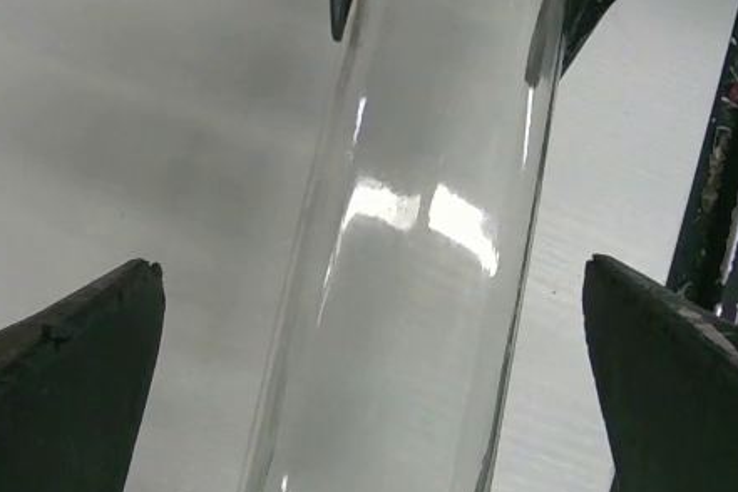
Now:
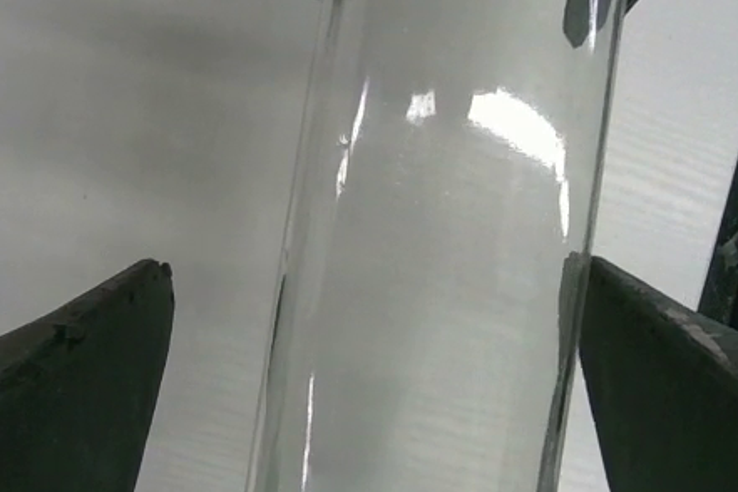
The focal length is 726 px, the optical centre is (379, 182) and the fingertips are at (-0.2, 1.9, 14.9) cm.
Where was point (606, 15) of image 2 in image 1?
[551, 64]
